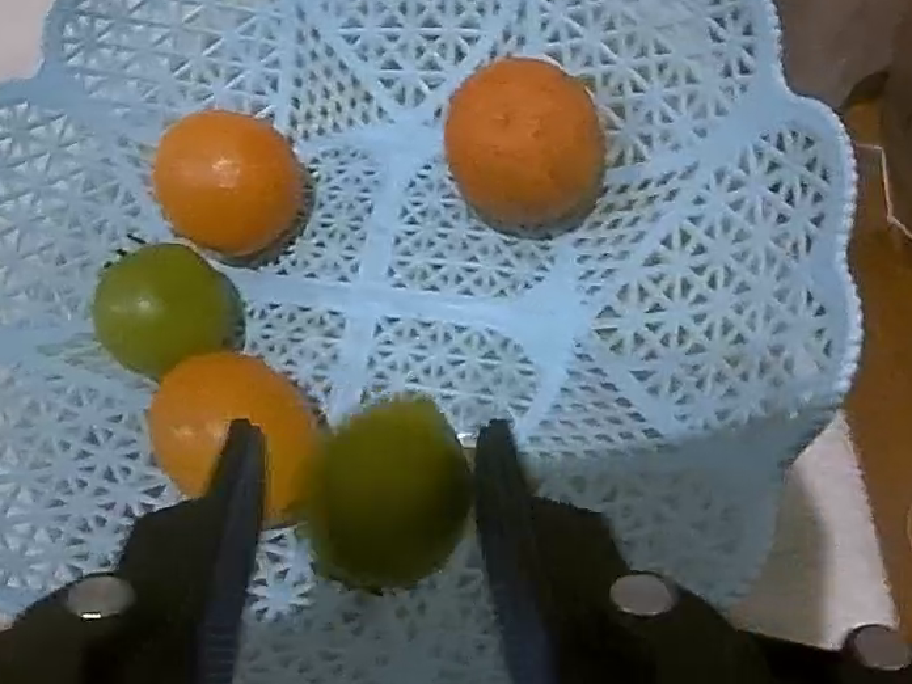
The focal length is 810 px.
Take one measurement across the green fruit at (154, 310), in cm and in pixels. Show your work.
Actual size ≈ 3.6 cm
Edge pixels: (96, 336), (225, 279)
Size in the image = √((225 − 96)² + (336 − 279)²) = 141 px
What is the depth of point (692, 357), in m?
0.16
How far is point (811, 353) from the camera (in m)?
0.12
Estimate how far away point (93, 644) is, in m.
0.07
